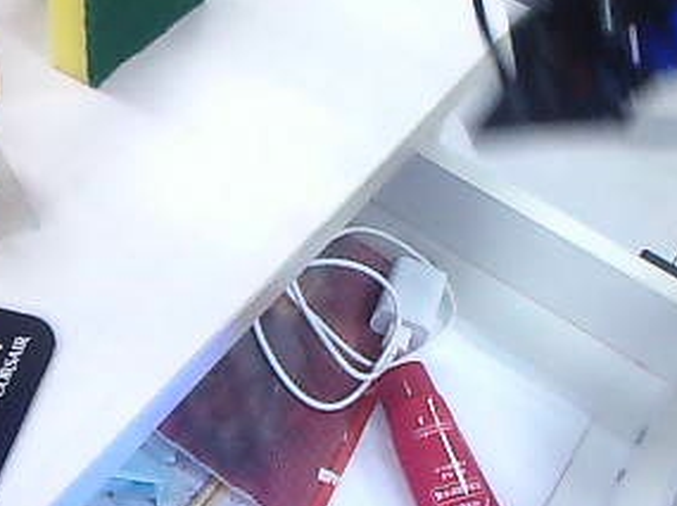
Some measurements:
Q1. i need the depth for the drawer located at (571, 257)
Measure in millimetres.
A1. around 655 millimetres

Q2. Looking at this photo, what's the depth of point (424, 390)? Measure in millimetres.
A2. around 631 millimetres

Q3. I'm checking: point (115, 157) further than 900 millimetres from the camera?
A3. no

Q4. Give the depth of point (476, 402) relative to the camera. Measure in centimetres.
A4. around 65.8 centimetres

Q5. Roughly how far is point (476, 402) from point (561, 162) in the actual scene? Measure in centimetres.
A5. around 102.6 centimetres

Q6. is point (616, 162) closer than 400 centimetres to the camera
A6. yes

